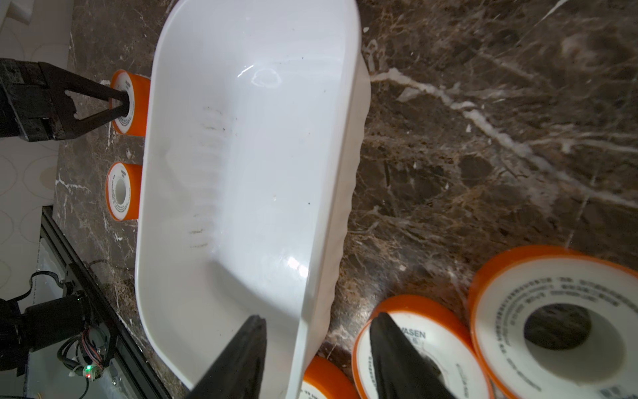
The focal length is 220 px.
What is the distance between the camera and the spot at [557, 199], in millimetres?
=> It's 114 mm away.
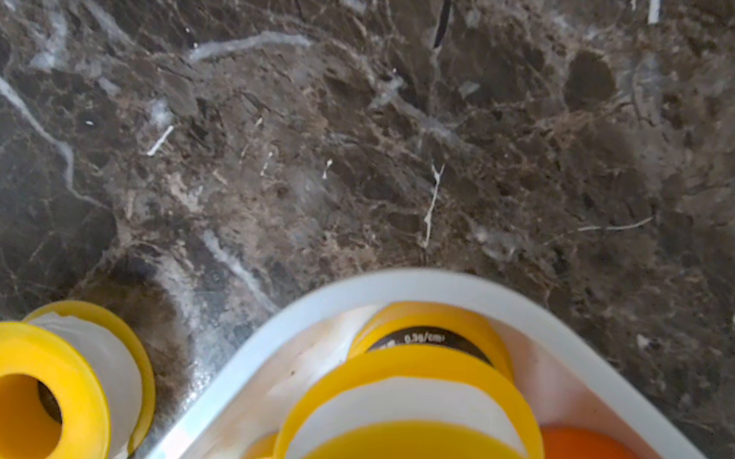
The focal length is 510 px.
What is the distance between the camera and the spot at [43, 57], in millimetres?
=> It's 182 mm away.
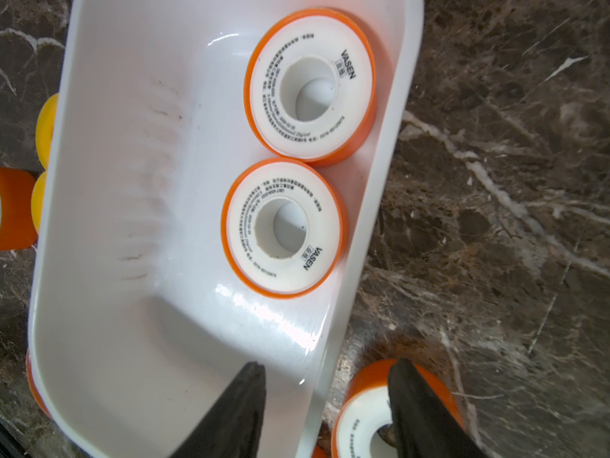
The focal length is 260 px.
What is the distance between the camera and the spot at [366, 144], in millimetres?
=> It's 149 mm away.
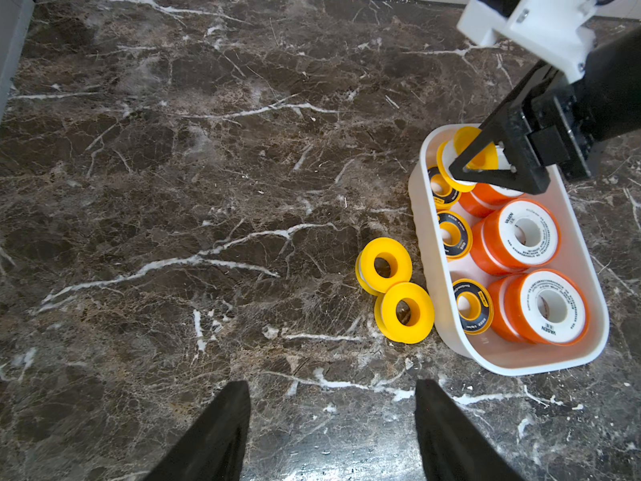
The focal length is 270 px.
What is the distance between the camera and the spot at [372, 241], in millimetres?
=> It's 295 mm away.
